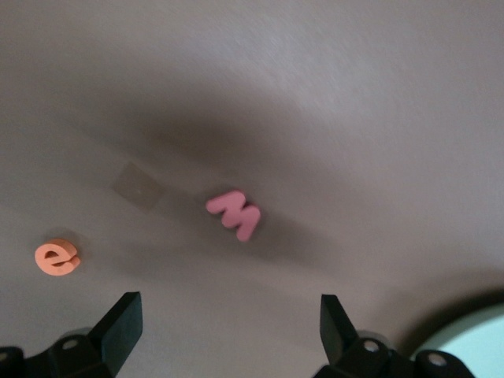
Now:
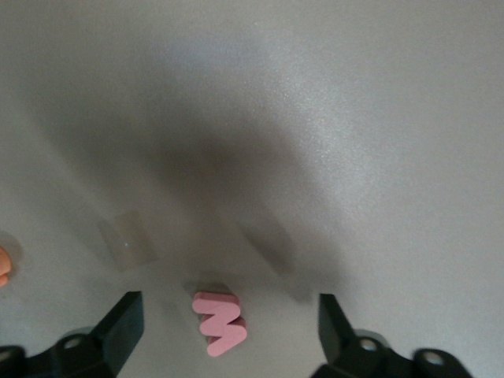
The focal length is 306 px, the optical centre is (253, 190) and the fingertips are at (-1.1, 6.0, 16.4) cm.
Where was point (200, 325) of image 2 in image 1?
[221, 221]
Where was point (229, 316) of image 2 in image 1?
[238, 203]
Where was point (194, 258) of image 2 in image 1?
[190, 175]
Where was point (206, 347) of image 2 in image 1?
[235, 235]
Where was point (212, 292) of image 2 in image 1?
[218, 194]
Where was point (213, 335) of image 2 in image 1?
[234, 224]
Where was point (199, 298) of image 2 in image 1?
[210, 201]
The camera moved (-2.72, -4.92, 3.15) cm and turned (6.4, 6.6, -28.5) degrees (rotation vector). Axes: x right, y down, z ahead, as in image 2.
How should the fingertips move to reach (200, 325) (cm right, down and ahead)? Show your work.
Same point in image 1: (221, 221)
Lens distortion: small
Without the rotation = (221, 221) rotated by (-6.4, -6.6, 28.5) degrees = (166, 227)
Disparity in y = 227 - 325 = -98 px
Pixels from centre = 227 - 190 = 37 px
Depth = (focal length * move down - pixels from centre * move ahead) / disparity = (306 * (-4.92) - 37 * 3.15) / (-98) = (-1505.52 - 116.55) / (-98) = -1622.07 / (-98) = 16.6 cm
Right of the camera = (x - centre x) * depth / focal length = (200 - 253) * 16.6 / 306 = -2.9 cm
Down from the camera = (y - centre y) * depth / focal length = (325 - 190) * 16.6 / 306 = 7.3 cm
From the fingertips = (right, down, depth) - fingertips = (-2.9, 7.3, 16.6) - (-1.1, 6.0, 16.4) = (-1.8, 1.3, 0.2) cm
Would closing now pinch that exact spot? maybe
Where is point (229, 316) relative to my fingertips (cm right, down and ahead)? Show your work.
Same point in image 1: (238, 203)
Lens distortion: small
Without the rotation = (238, 203) rotated by (-6.4, -6.6, 28.5) degrees = (190, 219)
Disparity in y = 219 - 316 = -97 px
Pixels from centre = 219 - 190 = 29 px
Depth = (focal length * move down - pixels from centre * move ahead) / disparity = (306 * (-4.92) - 29 * 3.15) / (-97) = (-1505.52 - 91.35) / (-97) = -1596.87 / (-97) = 16.5 cm
Right of the camera = (x - centre x) * depth / focal length = (229 - 253) * 16.5 / 306 = -1.3 cm
Down from the camera = (y - centre y) * depth / focal length = (316 - 190) * 16.5 / 306 = 6.8 cm
From the fingertips = (right, down, depth) - fingertips = (-1.3, 6.8, 16.5) - (-1.1, 6.0, 16.4) = (-0.2, 0.8, 0.1) cm
Would closing now pinch that exact spot? yes
